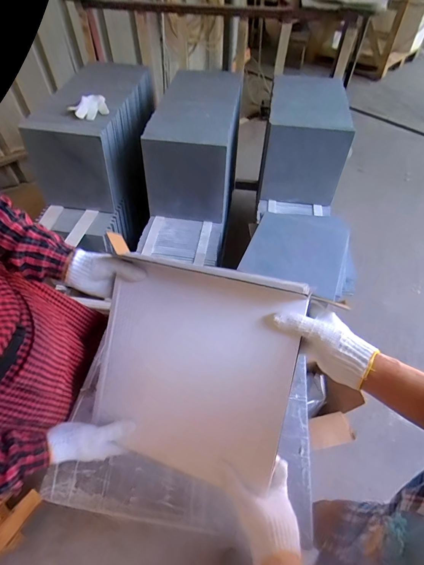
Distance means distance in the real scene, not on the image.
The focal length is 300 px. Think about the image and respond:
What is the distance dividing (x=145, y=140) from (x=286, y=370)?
38.49 inches

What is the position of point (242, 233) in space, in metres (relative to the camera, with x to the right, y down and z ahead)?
(0.193, -0.308, 1.878)

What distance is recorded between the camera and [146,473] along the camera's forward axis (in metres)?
0.570

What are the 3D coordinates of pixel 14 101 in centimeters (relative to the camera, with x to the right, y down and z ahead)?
(-130.1, -119.1, 196.5)

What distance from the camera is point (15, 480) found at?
398 millimetres

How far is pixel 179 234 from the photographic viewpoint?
3.985ft

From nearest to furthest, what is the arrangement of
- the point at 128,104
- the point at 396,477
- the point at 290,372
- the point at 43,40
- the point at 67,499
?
the point at 290,372 < the point at 67,499 < the point at 396,477 < the point at 128,104 < the point at 43,40

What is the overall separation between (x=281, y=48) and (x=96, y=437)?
71.60 inches

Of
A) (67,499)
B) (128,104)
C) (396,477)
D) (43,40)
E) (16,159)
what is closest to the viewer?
(67,499)

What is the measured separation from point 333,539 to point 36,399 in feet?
2.105

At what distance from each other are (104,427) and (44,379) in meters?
0.154

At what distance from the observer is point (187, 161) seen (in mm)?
1141

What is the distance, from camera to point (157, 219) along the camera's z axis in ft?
4.131

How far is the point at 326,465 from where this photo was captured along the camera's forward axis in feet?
3.861

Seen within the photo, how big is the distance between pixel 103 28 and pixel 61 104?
4.649 ft

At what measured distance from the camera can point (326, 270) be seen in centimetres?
99.6

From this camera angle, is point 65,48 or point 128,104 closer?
point 128,104

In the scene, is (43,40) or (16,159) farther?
(16,159)

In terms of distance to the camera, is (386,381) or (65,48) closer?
(386,381)

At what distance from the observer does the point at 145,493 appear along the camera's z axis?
21.75 inches

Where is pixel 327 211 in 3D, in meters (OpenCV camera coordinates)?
(0.499, -0.305, 1.290)

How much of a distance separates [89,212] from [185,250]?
0.487 meters

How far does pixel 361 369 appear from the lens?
1.201ft
